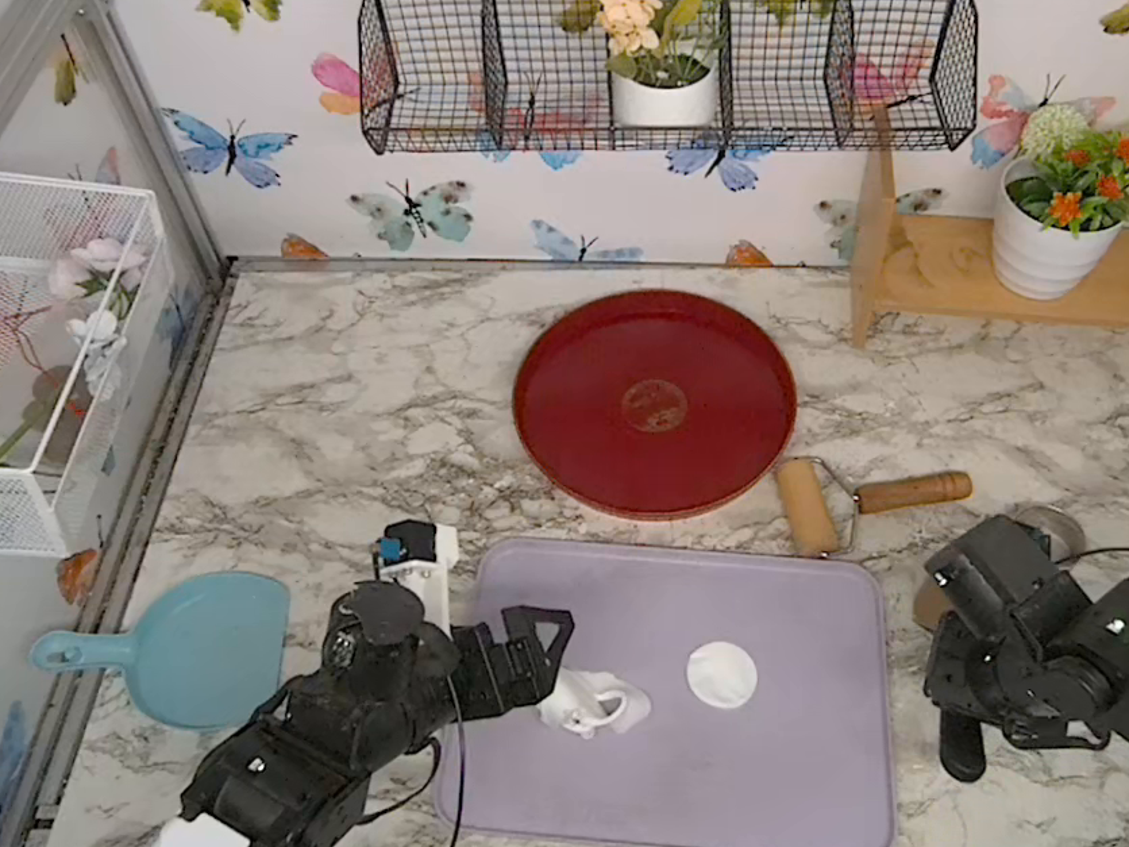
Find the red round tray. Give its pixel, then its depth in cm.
(650, 403), 110.5 cm
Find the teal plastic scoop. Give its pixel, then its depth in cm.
(197, 651), 92.1 cm
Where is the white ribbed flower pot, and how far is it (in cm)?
(1033, 261), 105.9 cm
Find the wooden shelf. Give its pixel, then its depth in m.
(943, 270), 1.130 m
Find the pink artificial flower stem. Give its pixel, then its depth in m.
(107, 266), 0.772 m
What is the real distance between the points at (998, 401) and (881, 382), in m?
0.127
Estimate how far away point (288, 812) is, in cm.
56.1
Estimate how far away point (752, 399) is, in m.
1.108
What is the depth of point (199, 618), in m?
0.947
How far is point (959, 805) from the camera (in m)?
0.846
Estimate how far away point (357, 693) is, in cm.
60.1
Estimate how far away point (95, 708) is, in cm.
89.5
